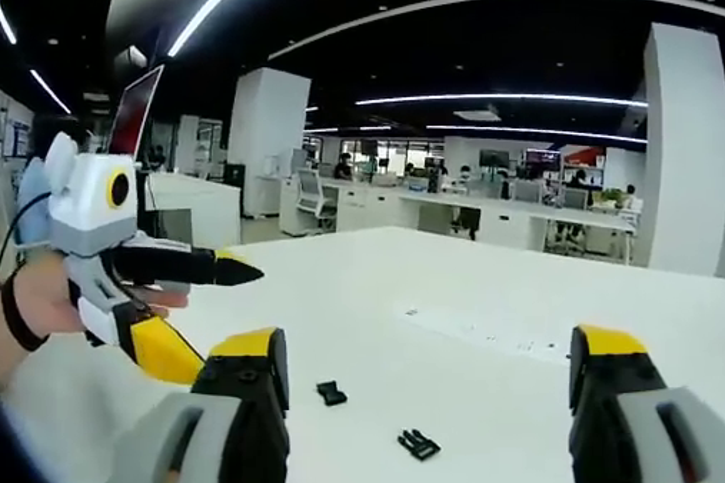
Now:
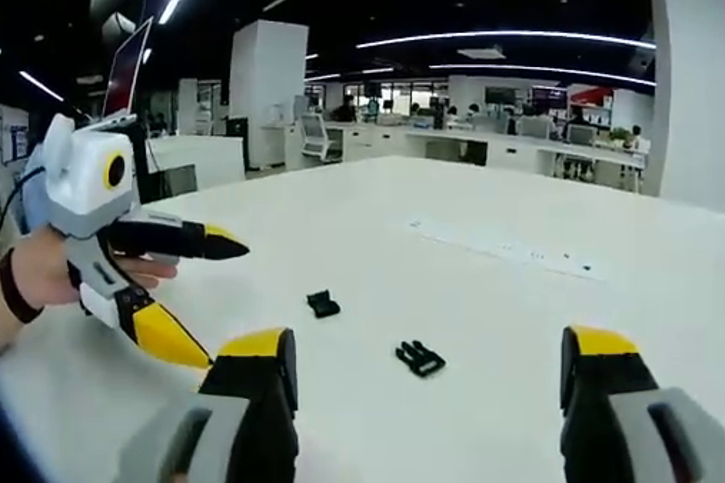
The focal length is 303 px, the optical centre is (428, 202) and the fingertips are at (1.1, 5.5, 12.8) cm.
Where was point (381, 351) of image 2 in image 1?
[384, 438]
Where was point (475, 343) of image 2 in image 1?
[470, 429]
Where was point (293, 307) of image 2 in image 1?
[305, 392]
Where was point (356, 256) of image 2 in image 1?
[357, 344]
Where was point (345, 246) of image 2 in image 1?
[346, 333]
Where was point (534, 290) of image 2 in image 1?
[523, 381]
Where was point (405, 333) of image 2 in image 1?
[404, 423]
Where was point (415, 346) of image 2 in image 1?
[414, 434]
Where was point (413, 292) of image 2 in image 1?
[411, 383]
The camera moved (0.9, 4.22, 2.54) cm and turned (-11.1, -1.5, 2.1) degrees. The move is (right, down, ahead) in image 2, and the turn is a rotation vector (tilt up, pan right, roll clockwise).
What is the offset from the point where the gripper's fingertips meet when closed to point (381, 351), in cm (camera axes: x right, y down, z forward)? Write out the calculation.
Same point in image 1: (384, 438)
Lens distortion: too large to triangulate
Estimated depth ≈ 17.9 cm
Right of the camera ≈ -3.0 cm
Down from the camera ≈ 9.8 cm
From the fingertips = (right, down, depth) − fingertips = (-3.0, 9.8, 17.9) − (1.1, 5.5, 12.8) = (-4.1, 4.3, 5.1) cm
Would the fingertips close on that exact spot? no
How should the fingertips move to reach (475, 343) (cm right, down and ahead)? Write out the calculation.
Same point in image 1: (470, 429)
Lens distortion: too large to triangulate
Estimated depth ≈ 19.1 cm
Right of the camera ≈ 3.3 cm
Down from the camera ≈ 9.8 cm
From the fingertips = (right, down, depth) − fingertips = (3.3, 9.8, 19.1) − (1.1, 5.5, 12.8) = (2.2, 4.3, 6.3) cm
Would the fingertips close on that exact spot? no
